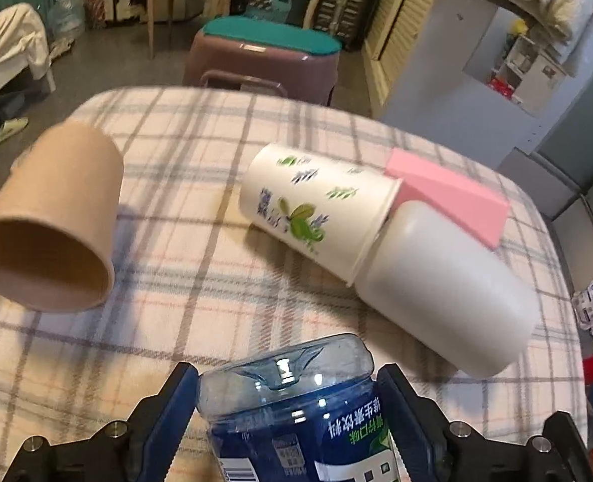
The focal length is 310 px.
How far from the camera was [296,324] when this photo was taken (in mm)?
176

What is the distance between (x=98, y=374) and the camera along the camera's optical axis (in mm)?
133

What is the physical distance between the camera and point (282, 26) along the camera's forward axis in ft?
2.063

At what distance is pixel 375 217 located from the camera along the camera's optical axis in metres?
0.149

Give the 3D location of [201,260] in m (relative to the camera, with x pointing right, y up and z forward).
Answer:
(-0.060, -0.011, 0.187)

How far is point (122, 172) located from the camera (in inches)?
6.83

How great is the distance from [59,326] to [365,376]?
17.4cm

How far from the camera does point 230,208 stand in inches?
8.46

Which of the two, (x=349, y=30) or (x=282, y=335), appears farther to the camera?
(x=349, y=30)

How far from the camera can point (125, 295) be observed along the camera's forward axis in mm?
163

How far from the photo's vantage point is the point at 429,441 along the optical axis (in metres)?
0.062

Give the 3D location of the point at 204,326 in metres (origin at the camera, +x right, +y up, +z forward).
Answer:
(-0.052, -0.048, 0.164)

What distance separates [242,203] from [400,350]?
13.4cm

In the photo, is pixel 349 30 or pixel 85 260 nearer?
pixel 85 260

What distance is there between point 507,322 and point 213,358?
0.532 feet

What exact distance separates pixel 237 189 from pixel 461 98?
3.760ft

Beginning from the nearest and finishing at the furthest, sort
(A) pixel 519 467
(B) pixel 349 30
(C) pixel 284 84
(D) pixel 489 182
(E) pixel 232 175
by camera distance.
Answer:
(A) pixel 519 467 → (E) pixel 232 175 → (D) pixel 489 182 → (C) pixel 284 84 → (B) pixel 349 30
